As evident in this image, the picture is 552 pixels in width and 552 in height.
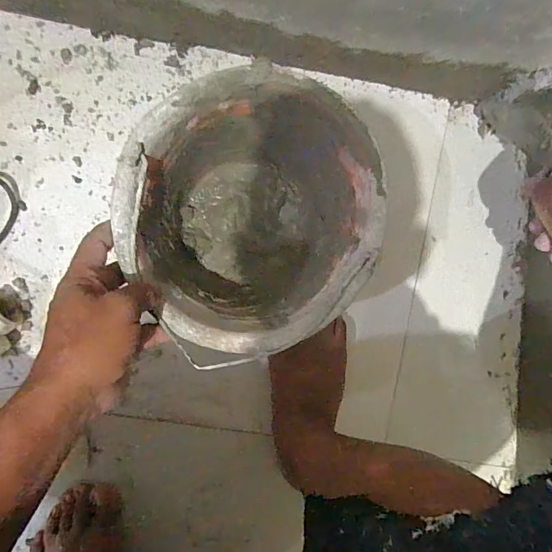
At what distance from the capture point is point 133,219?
0.355 meters

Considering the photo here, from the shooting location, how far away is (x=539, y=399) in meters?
0.561

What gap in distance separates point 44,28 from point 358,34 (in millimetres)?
363

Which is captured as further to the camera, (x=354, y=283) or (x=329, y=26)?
(x=329, y=26)

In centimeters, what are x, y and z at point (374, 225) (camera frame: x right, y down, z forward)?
(9.4, -4.9, 39.6)

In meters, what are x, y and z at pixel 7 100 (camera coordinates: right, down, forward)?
(-0.314, -0.205, 0.484)

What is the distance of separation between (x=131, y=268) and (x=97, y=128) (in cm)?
24.1

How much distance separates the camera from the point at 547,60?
0.444 metres

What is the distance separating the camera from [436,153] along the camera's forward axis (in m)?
0.559

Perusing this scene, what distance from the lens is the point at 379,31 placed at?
17.14 inches

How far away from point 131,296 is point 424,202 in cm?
41.4

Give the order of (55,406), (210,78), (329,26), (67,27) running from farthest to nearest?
(67,27), (329,26), (210,78), (55,406)

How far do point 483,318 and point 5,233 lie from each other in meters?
0.625

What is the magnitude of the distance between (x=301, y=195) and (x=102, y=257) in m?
0.256

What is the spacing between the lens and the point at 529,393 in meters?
0.572

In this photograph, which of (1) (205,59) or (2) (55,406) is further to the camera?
(1) (205,59)

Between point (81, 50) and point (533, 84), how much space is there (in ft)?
1.736

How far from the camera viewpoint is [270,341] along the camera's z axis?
384 millimetres

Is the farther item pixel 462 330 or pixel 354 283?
pixel 462 330

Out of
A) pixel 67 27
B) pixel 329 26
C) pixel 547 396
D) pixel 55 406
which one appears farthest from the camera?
pixel 547 396

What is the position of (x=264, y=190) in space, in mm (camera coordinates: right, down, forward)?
(-14, -107, 519)

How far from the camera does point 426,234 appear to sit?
0.562 meters

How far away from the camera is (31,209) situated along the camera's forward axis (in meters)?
0.496
